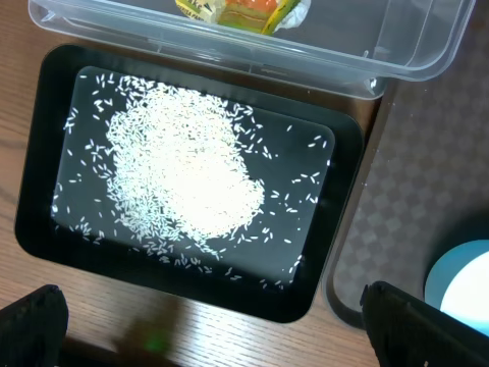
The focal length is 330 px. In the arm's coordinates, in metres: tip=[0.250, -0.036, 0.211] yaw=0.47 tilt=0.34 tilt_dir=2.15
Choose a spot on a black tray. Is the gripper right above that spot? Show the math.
Black tray: at (277, 304)
Going straight down, the gripper lands at: (219, 191)
Gap right in the picture ≈ 0.056 m
Gap up in the picture ≈ -0.106 m
Picture right, in the arm's axes = (cos(yaw), sin(yaw)) = (cos(0.47), sin(0.47)) = (0.892, 0.453)
Picture up, in the arm's axes = (-sin(yaw), cos(yaw)) = (-0.453, 0.892)
Move = gap right * picture right + gap up * picture up = 0.056 * (0.892, 0.453) + (-0.106) * (-0.453, 0.892) = (0.098, -0.069) m
Goal = tip + move = (0.250, -0.036) + (0.098, -0.069) = (0.348, -0.105) m
Length of the move = sqrt(0.098^2 + (-0.069)^2) = 0.120 m
Lined up (within 0.02 m)? 0.120 >= 0.02, so no
